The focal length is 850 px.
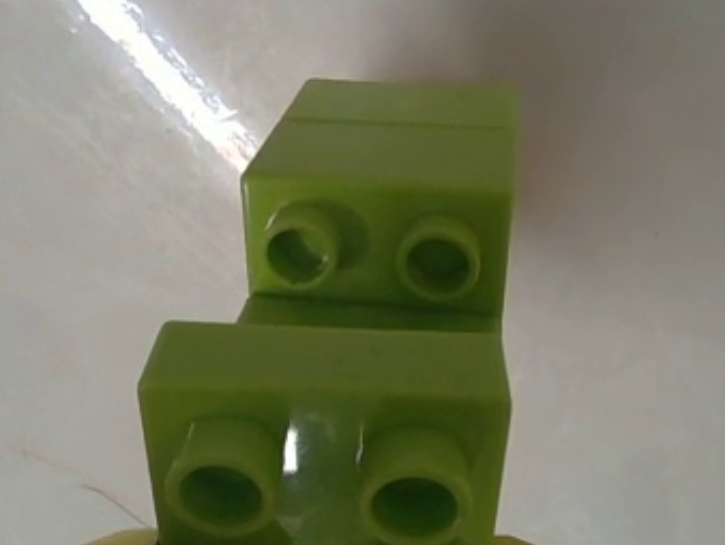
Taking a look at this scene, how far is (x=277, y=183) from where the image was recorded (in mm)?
95

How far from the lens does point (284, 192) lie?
3.74 inches

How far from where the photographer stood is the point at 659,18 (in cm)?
15.4

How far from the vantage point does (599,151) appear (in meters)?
0.17

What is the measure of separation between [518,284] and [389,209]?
96 mm

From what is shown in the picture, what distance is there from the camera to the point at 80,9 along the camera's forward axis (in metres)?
0.17

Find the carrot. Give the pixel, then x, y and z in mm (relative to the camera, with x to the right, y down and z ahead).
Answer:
[348, 464], at (-1, 17, 75)

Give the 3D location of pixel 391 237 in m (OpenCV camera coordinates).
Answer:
(0.003, -0.004, 0.096)

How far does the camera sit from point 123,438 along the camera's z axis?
0.23 metres

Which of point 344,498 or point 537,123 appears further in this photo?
point 537,123

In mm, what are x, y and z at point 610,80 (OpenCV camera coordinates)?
(46, -36, 161)

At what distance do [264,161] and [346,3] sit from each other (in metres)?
0.07

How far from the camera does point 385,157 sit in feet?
0.33

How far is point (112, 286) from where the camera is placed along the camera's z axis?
0.20 meters

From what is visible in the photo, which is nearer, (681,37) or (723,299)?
(681,37)

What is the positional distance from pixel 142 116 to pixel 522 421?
0.11 meters

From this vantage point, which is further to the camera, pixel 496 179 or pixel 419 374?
pixel 496 179
